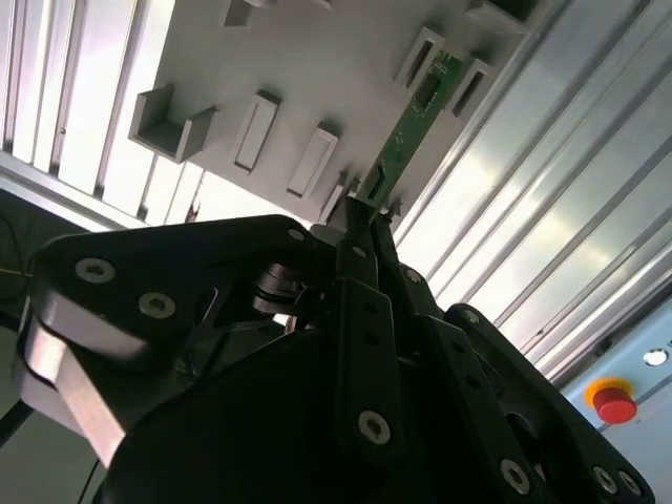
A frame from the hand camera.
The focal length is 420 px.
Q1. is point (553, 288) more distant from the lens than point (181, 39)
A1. yep

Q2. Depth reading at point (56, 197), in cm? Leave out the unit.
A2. 36.0

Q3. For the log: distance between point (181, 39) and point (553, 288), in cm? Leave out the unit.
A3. 34.0

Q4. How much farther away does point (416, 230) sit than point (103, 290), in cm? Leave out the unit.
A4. 26.0

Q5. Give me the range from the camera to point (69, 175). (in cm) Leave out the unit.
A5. 34.7

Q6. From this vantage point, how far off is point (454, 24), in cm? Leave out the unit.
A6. 25.5

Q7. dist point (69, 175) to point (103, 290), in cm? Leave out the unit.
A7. 33.6

